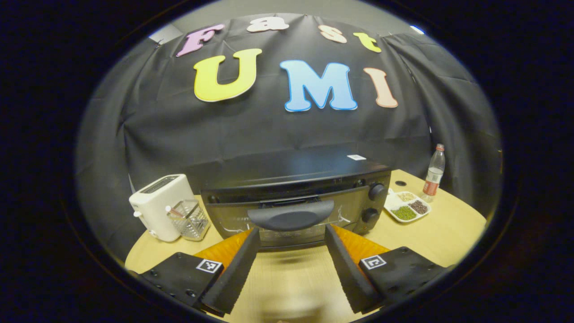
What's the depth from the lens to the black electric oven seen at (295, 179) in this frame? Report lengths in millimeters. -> 229 mm.
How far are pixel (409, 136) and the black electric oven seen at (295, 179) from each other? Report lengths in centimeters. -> 86.9 cm.
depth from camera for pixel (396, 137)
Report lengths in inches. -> 24.9 in.
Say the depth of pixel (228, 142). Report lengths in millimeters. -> 572 mm.
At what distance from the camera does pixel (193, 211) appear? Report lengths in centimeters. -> 30.2 cm.
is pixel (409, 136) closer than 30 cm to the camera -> No.
